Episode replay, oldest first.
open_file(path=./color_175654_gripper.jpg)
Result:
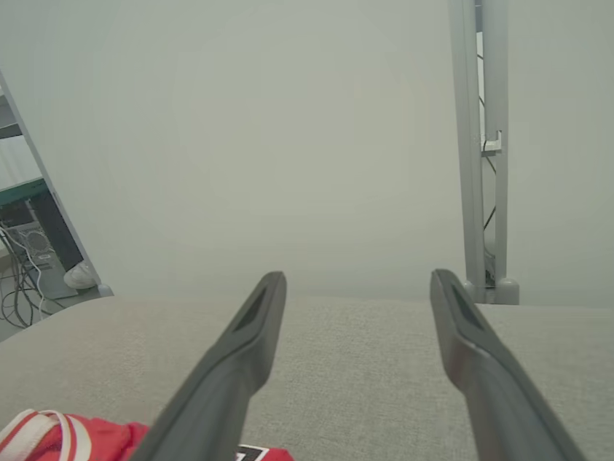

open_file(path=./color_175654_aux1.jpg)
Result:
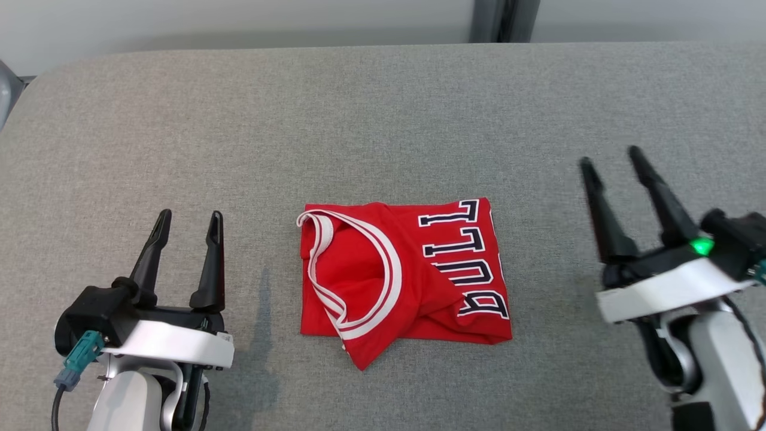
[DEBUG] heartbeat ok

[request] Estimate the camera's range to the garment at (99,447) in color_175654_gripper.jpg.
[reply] Around 232 mm
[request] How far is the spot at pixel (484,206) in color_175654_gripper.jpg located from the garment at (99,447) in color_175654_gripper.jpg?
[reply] Around 585 mm
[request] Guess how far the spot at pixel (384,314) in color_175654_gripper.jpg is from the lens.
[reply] Around 383 mm
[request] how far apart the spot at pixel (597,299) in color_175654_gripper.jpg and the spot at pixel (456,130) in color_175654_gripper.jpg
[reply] Around 378 mm
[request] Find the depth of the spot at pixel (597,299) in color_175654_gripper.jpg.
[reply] Around 543 mm
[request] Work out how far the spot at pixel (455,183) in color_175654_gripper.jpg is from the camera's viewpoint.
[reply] Around 577 mm
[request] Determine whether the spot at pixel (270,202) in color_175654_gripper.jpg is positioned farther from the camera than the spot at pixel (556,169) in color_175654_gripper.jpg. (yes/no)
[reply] Yes
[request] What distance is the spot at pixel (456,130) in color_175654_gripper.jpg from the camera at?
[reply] Around 551 mm
